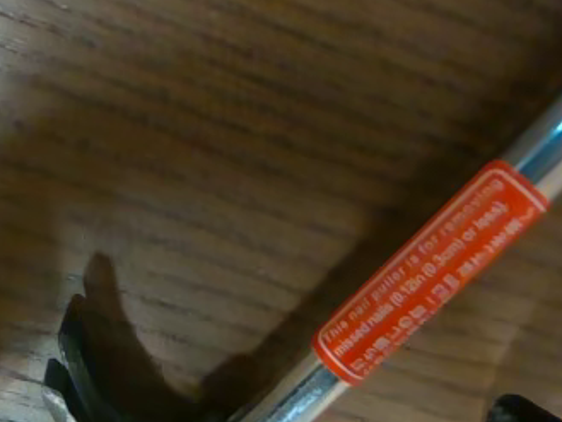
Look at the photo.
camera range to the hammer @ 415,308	79 mm
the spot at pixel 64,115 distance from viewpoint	72 mm
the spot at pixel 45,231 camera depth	78 mm
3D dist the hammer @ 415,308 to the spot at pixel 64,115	55 mm
